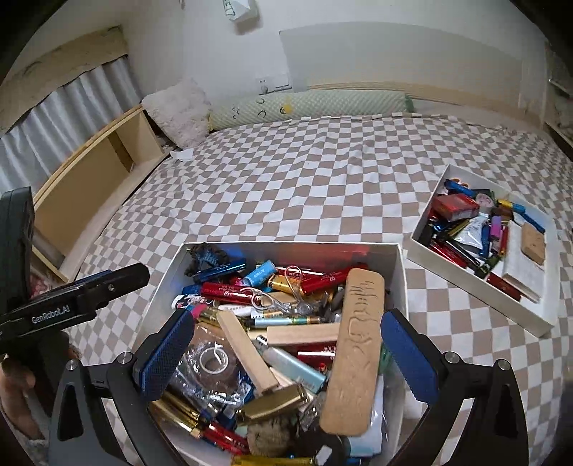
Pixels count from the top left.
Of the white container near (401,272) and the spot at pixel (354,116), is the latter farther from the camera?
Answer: yes
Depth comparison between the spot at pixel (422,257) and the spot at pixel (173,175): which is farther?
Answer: spot at pixel (173,175)
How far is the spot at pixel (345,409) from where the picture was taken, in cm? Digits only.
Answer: 13.7
